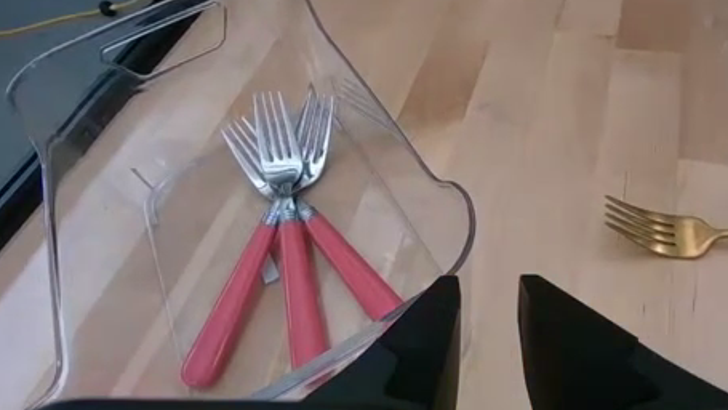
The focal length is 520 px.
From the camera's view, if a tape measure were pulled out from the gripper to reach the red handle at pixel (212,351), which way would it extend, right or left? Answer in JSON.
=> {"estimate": "left"}
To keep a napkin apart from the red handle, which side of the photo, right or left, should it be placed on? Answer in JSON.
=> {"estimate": "right"}
